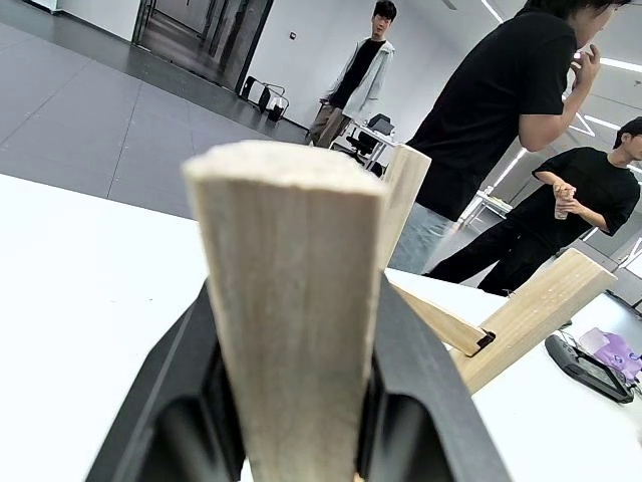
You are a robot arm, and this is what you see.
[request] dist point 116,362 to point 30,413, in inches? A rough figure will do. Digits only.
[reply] 2
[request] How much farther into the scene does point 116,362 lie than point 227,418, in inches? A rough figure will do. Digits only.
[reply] 7
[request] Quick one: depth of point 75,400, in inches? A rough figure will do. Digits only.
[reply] 8
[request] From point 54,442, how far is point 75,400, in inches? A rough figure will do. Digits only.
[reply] 1
